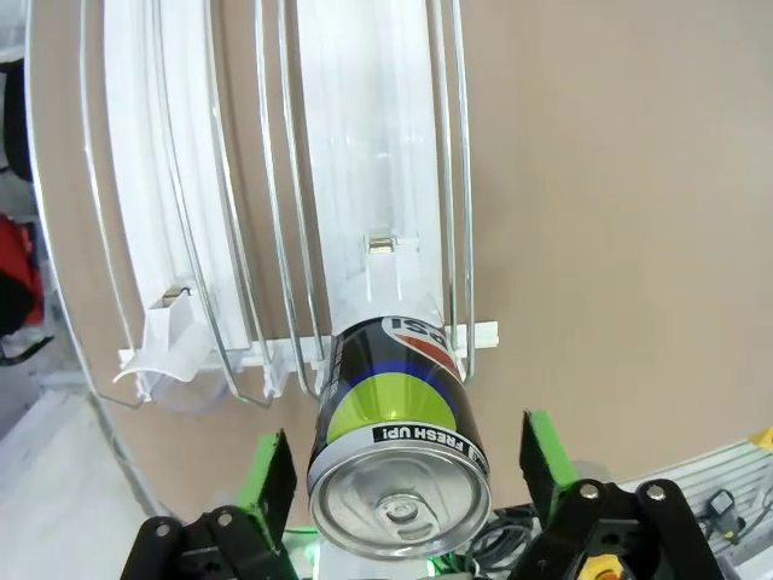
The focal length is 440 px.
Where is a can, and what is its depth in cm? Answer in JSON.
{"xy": [399, 412], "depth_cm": 12.4}
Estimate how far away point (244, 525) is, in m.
0.091
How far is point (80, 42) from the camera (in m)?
0.176
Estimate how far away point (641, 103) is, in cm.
21.0
